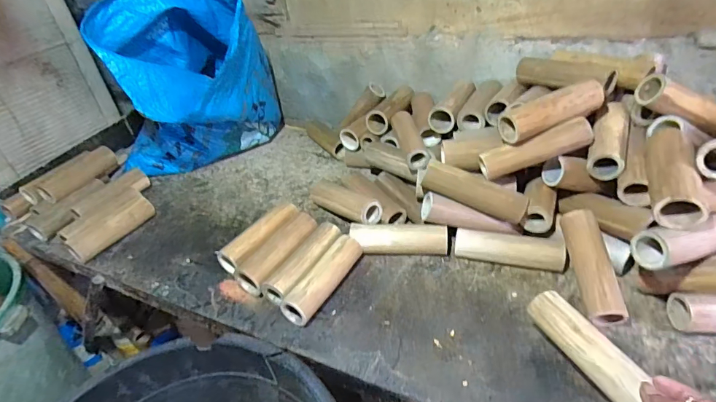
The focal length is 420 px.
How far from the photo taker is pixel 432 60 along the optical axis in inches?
39.83

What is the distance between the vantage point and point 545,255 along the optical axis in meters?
0.719

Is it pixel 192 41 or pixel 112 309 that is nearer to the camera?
pixel 192 41

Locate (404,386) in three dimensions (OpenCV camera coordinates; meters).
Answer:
(0.064, 0.256, 0.569)

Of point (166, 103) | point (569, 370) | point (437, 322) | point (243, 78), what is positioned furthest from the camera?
point (243, 78)

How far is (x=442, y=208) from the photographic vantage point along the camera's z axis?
74.0cm

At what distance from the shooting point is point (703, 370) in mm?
549

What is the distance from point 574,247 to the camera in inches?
26.08

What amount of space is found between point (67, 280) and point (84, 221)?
0.322 m

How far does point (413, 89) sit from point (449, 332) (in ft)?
2.140

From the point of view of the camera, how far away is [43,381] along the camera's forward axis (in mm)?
912

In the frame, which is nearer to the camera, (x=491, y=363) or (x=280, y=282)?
(x=491, y=363)

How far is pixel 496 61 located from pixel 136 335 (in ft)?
3.875

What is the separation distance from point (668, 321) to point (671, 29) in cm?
56.7

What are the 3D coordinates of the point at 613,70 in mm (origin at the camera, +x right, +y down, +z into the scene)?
(463, -237, 760)

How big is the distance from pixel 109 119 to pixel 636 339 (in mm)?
1387

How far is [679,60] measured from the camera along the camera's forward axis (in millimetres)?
803

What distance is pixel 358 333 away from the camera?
645 millimetres

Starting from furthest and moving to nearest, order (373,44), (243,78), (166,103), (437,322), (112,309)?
(112,309) > (373,44) > (243,78) > (166,103) > (437,322)

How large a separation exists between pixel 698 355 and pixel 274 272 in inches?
24.82

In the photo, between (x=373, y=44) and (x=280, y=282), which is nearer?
(x=280, y=282)

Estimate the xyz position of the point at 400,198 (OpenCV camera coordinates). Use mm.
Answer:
(87, -5, 852)

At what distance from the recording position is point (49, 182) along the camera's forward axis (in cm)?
95.4
